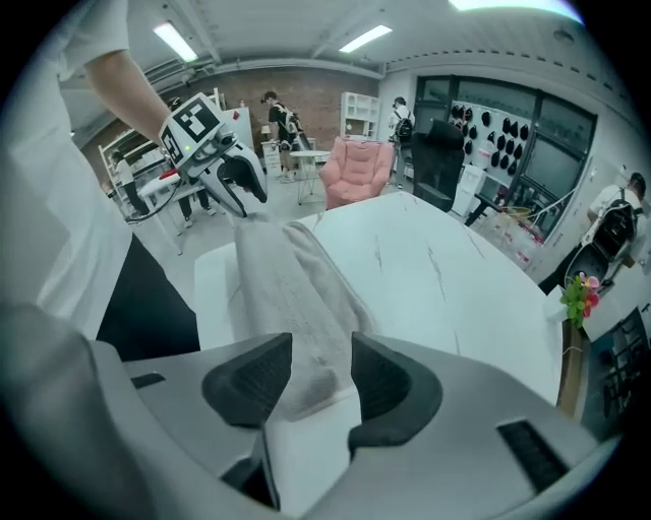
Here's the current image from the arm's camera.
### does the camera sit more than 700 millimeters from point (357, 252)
no

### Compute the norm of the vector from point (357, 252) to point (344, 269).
roughly 53 millimeters

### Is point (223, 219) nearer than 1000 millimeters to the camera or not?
no

